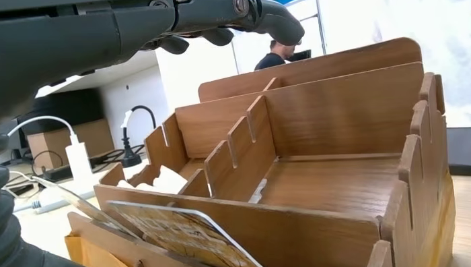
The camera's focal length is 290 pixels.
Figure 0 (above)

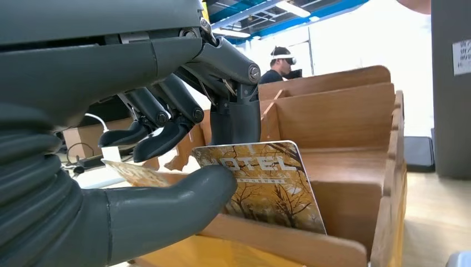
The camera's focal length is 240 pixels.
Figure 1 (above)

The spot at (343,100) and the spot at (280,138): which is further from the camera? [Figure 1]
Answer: the spot at (280,138)
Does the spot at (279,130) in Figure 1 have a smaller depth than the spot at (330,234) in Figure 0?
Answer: no
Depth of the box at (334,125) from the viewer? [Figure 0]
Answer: 0.179 meters
